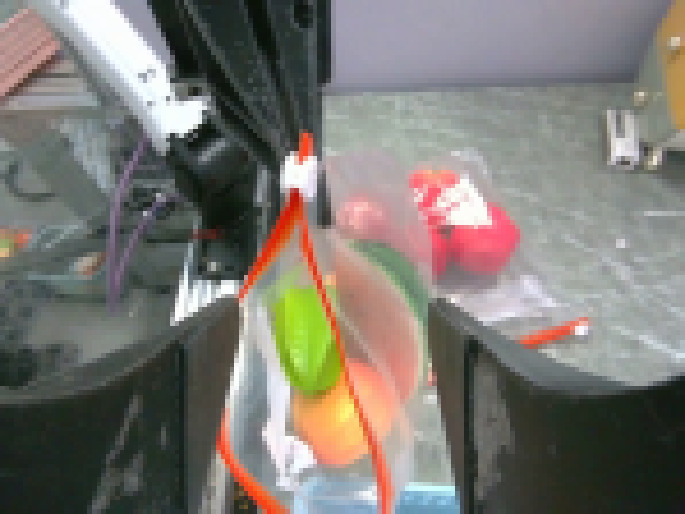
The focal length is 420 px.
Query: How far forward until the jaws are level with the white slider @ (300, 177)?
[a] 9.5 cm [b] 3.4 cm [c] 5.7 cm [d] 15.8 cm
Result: b
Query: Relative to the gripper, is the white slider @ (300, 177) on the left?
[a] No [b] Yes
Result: b
